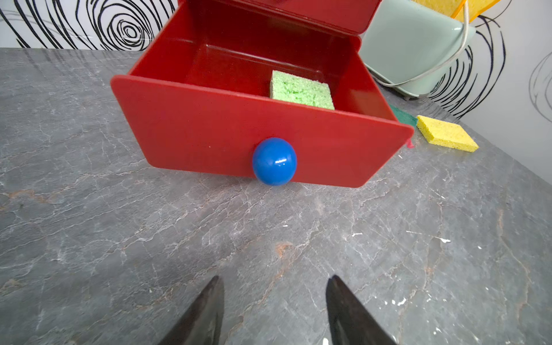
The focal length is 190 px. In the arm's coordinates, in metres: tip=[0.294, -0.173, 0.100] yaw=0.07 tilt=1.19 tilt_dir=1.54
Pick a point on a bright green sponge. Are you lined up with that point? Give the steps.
Bright green sponge: at (294, 89)
Spot straight below the gripper: (247, 312)
Gap right in the picture ≈ 0.021 m
Gap up in the picture ≈ 0.180 m
Picture right, in the arm's axes = (cos(yaw), sin(yaw)) = (cos(0.07), sin(0.07)) = (0.998, 0.070)
Picture up, in the arm's axes = (-sin(yaw), cos(yaw)) = (-0.070, 0.998)
Move = gap right × picture right + gap up × picture up = 0.021 × (0.998, 0.070) + 0.180 × (-0.070, 0.998) = (0.008, 0.181) m
New position = tip + move = (0.294, -0.173) + (0.008, 0.181) = (0.302, 0.008) m
Length of the move = √(0.008² + 0.181²) = 0.181 m
Lined up (within 0.02 m)? 0.181 ≥ 0.02, so no
